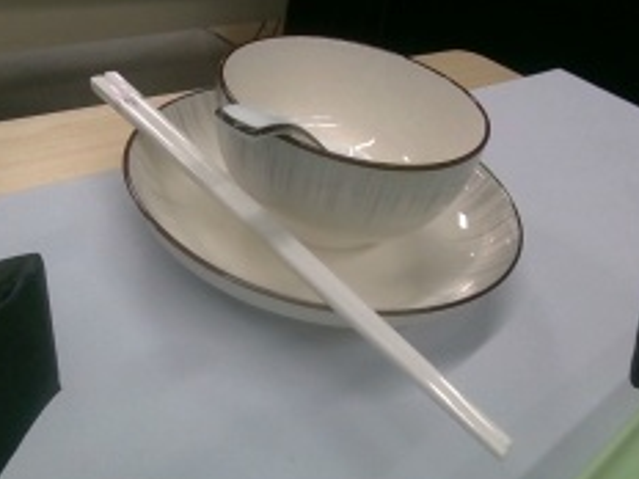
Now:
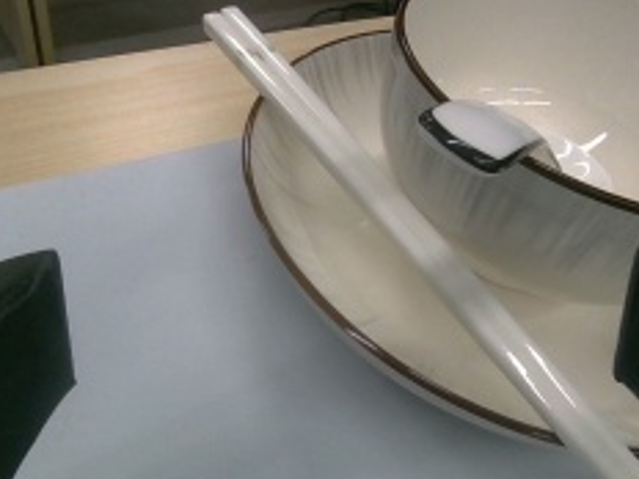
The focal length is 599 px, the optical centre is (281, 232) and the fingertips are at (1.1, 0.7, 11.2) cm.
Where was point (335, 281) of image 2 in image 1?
[200, 249]
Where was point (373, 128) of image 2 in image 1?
[215, 145]
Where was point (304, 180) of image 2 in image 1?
[170, 187]
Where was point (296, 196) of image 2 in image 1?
[165, 198]
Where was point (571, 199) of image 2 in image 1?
[319, 160]
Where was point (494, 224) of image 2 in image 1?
[284, 187]
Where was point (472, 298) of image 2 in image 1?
[277, 235]
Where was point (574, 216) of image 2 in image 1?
[323, 172]
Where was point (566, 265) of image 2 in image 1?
[329, 206]
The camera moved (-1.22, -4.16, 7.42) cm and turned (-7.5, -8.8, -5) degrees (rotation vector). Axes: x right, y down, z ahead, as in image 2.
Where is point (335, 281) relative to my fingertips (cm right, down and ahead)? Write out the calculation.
Same point in image 1: (200, 249)
Lens distortion: small
Corrected for the turn = (200, 249) rotated by (7.5, 8.8, 5) degrees = (295, 167)
Shift in y = 167 − 281 = -114 px
Pixels from centre = 167 − 232 = -65 px
Depth = (focal length × move down − pixels from centre × move ahead) / shift = (599 × (-4.16) − (-65) × 7.42) / (-114) = (-2491.84 − (-482.3)) / (-114) = -2009.54 / (-114) = 17.6 cm
Right of the camera = (x − centre x) × depth / focal length = (335 − 281) × 17.6 / 599 = 1.6 cm
Down from the camera = (y − centre y) × depth / focal length = (281 − 232) × 17.6 / 599 = 1.4 cm
From the fingertips = (right, down, depth) − fingertips = (1.6, 1.4, 17.6) − (1.1, 0.7, 11.2) = (0.5, 0.7, 6.4) cm
Between the fingers? no
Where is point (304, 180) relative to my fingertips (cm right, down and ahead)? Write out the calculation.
Same point in image 1: (170, 187)
Lens distortion: small
Corrected for the turn = (170, 187) rotated by (7.5, 8.8, 5) degrees = (270, 103)
Shift in y = 103 − 180 = -77 px
Pixels from centre = 103 − 232 = -129 px
Depth = (focal length × move down − pixels from centre × move ahead) / shift = (599 × (-4.16) − (-129) × 7.42) / (-77) = (-2491.84 − (-957.18)) / (-77) = -1534.66 / (-77) = 19.9 cm
Right of the camera = (x − centre x) × depth / focal length = (304 − 281) × 19.9 / 599 = 0.8 cm
Down from the camera = (y − centre y) × depth / focal length = (180 − 232) × 19.9 / 599 = -1.7 cm
From the fingertips = (right, down, depth) − fingertips = (0.8, -1.7, 19.9) − (1.1, 0.7, 11.2) = (-0.3, -2.4, 8.7) cm
Between the fingers? no
